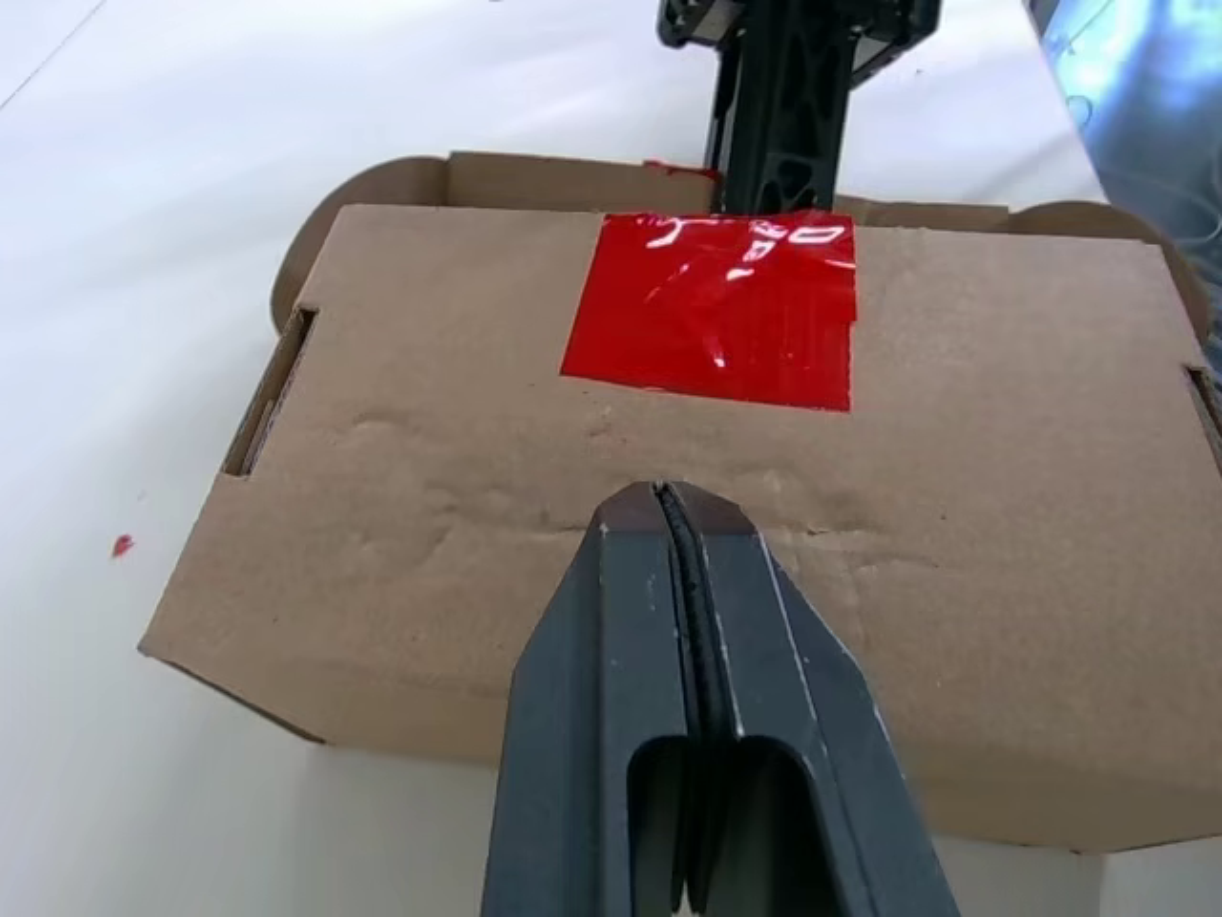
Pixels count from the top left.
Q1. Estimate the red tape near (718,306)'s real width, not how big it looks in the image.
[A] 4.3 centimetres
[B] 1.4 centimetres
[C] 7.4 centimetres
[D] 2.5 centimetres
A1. [A] 4.3 centimetres

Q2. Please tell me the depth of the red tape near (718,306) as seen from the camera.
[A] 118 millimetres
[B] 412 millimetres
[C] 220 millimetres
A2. [A] 118 millimetres

